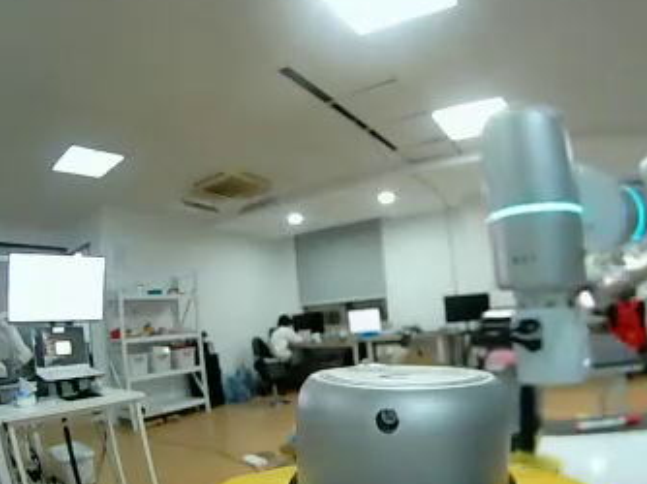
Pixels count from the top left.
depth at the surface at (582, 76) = 2.4 m
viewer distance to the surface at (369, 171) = 4.4 m
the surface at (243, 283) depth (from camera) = 5.8 m
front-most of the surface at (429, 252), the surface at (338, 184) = The surface at (338, 184)
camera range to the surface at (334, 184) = 4.7 m
